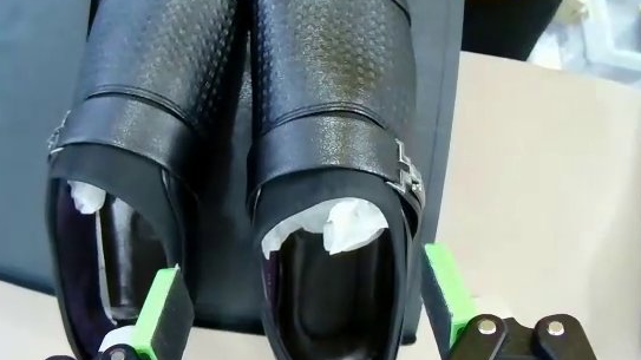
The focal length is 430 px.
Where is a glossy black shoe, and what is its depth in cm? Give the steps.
Pixel: (334, 83)
Opposite edges: (254, 142), (403, 142)
Span in the image = 403 - 254 = 149 px
Real span: about 5.9 cm
Depth = focal length * real span / span in the image = 430 * 5.9 / 149 = 17.0 cm
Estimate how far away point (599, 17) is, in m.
1.197
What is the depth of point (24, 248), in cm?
26.3
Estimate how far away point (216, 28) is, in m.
0.195
